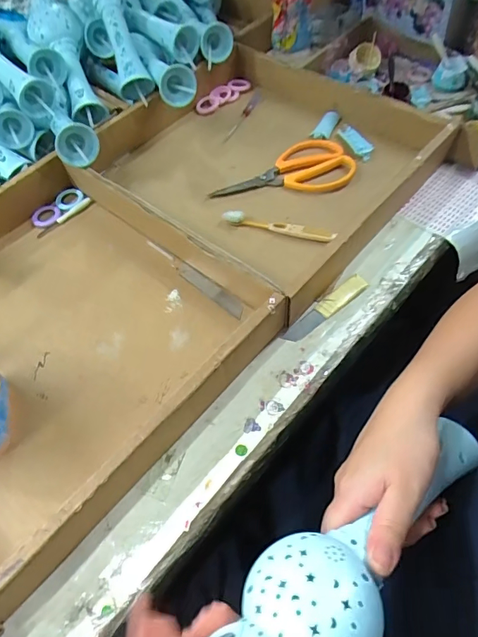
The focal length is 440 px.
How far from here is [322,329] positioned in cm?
45.9

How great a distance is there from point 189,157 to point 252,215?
0.448 feet

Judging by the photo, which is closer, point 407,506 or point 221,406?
point 407,506

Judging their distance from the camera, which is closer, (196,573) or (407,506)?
(407,506)

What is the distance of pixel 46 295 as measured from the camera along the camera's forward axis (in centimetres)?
49.3

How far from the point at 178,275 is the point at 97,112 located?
0.268 metres

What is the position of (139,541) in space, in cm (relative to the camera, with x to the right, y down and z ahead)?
(-8.2, 18.3, 36.0)

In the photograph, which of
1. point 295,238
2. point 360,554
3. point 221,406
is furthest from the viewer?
point 295,238

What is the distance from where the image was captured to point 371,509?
0.962 feet

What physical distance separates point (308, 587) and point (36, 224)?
20.14 inches

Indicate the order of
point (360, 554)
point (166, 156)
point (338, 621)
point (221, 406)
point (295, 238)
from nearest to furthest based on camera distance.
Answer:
point (338, 621) → point (360, 554) → point (221, 406) → point (295, 238) → point (166, 156)

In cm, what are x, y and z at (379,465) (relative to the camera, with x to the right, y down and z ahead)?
(9.4, 9.8, 29.3)

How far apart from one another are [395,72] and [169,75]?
0.358m

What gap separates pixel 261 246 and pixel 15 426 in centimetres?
32.0

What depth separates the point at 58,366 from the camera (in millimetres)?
445

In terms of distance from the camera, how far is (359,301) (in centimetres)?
47.4

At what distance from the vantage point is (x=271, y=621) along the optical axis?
23.8cm

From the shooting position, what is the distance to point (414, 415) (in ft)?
1.022

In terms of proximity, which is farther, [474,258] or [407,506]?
[474,258]

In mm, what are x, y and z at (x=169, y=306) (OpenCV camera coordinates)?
(-75, -13, 476)

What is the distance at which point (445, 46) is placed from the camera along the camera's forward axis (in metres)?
0.691

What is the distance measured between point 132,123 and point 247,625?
59.7 cm

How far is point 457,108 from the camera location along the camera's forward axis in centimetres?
64.4
